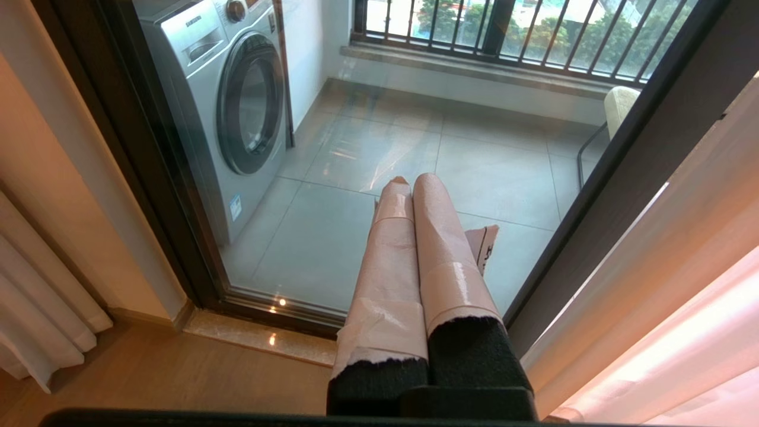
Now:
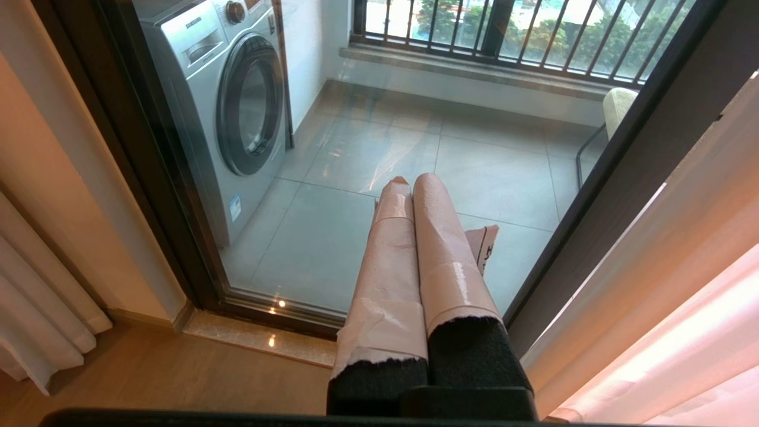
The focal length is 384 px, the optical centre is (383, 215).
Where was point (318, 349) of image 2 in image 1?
[319, 348]
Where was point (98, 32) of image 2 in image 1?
[98, 31]
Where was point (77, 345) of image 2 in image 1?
[78, 344]
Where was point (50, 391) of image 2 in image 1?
[51, 389]
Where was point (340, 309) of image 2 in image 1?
[340, 308]
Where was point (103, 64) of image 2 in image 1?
[103, 63]
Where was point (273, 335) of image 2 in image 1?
[273, 334]
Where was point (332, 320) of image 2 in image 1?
[332, 319]
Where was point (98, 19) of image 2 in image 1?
[97, 18]
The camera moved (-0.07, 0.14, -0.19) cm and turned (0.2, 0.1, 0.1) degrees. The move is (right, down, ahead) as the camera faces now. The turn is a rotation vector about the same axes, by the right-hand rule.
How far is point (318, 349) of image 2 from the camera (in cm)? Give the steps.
Same point in image 1: (319, 348)
Lens distortion: small
Without the rotation = (319, 348) rotated by (-0.2, -0.1, -0.1) degrees = (318, 350)
Disparity in y = 350 - 349 = 1 px, too small to triangulate
Depth ≈ 124.7 cm
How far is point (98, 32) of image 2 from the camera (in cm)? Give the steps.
Same point in image 1: (98, 31)
Lens distortion: small
Without the rotation = (98, 31) rotated by (-0.2, -0.1, -0.1) degrees = (97, 33)
Disparity in x = 97 - 98 = -1 px, too small to triangulate
Depth ≈ 60.9 cm
